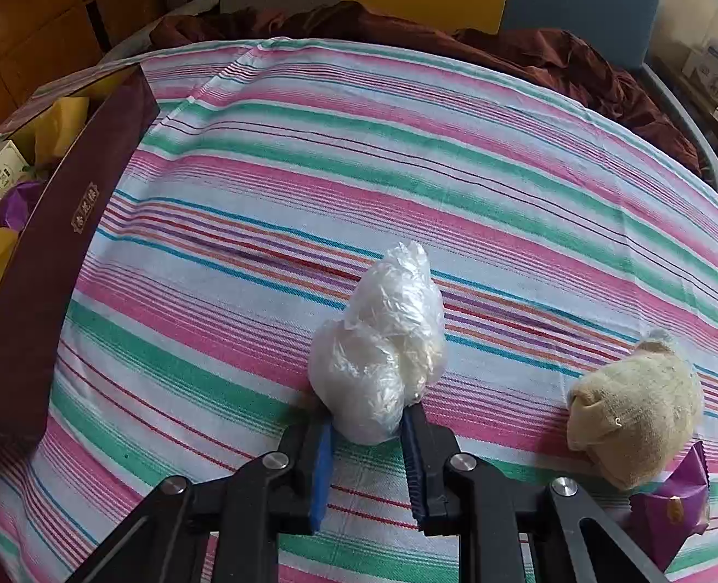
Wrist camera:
1. What depth would a depth sensor at the camera report for pixel (243,363)? No need to be exact.
~13 centimeters
2. From the camera, how far is pixel (452,150)? No need to be exact.
~20 centimeters
3. Distance from pixel (314,47) to pixel (265,46)? No need to be exact.
~6 centimeters
4. how far away is pixel (249,404) from the camera in this shot
No need to be exact.
~12 centimeters
